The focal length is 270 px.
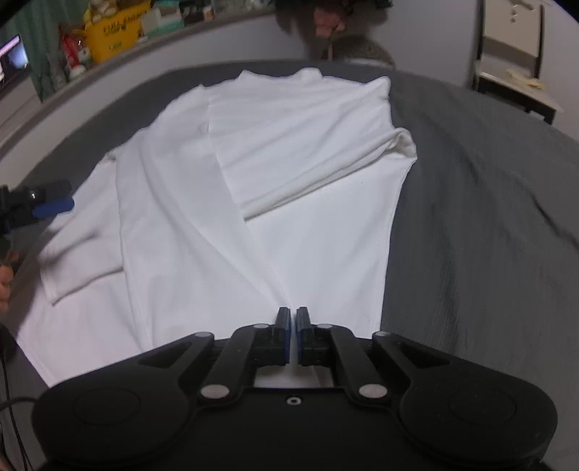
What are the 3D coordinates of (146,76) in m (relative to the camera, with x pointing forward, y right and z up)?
(0.691, -0.518, 0.611)

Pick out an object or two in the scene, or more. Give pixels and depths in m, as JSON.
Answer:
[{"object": "shirt", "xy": [275, 174], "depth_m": 0.244}, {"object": "grey bed", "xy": [470, 188], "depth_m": 0.211}]

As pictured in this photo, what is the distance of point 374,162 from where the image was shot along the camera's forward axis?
0.24 meters

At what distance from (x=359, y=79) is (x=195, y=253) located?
39.8 cm

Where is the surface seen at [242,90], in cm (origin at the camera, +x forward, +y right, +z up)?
(40.0, -9.0, 27.9)

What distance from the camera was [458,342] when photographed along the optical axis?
14.0 cm

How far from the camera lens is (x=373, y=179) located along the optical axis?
0.748 feet

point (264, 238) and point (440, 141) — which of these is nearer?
point (264, 238)

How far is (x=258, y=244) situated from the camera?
200mm

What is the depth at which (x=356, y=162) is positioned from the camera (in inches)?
9.26

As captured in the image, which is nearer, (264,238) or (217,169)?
(264,238)

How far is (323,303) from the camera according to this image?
170 mm

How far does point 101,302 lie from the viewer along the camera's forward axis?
190 millimetres

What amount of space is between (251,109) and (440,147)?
25.2 cm

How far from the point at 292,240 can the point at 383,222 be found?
72mm

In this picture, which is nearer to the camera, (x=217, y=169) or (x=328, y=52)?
(x=217, y=169)

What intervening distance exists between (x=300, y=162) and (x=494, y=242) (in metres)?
0.19

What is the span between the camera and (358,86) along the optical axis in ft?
1.14
